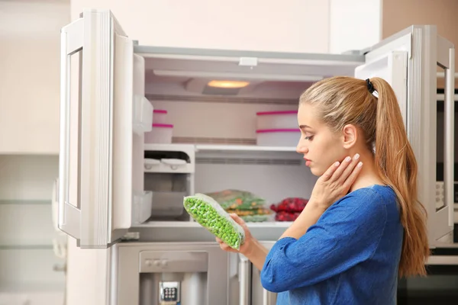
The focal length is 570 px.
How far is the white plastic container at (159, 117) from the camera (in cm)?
206.8
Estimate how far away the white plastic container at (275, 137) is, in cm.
209.4
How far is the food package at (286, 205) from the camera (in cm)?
198.9
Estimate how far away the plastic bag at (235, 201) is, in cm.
192.1
